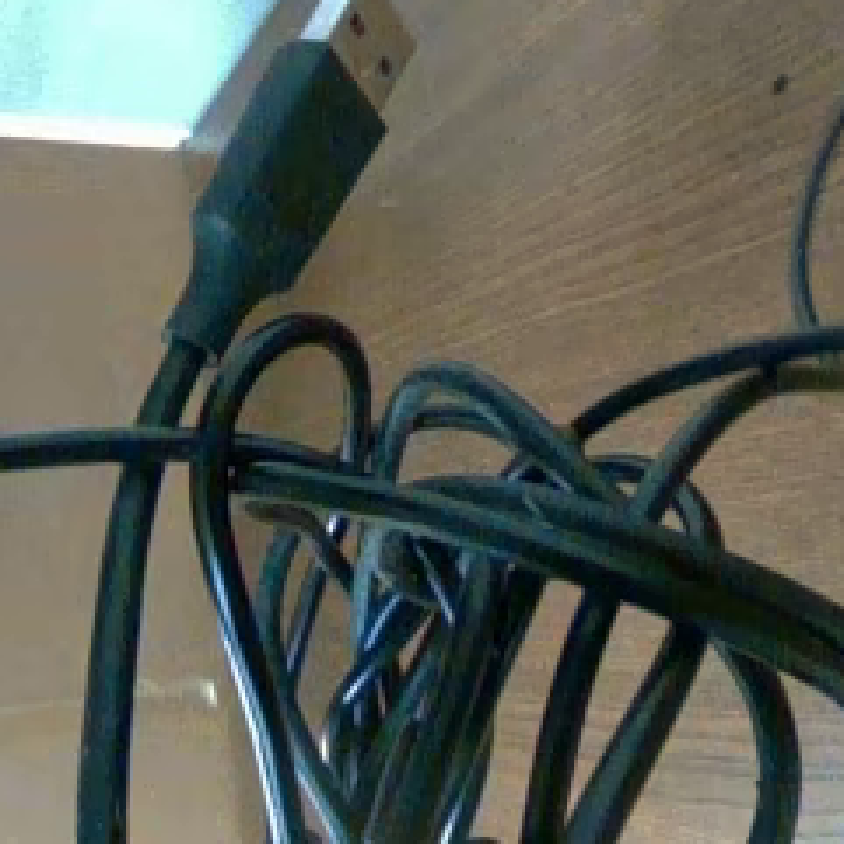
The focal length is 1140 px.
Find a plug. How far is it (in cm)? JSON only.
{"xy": [309, 134], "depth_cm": 12.9}
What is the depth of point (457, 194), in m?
0.49
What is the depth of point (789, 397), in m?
0.32
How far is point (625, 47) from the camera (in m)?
0.37
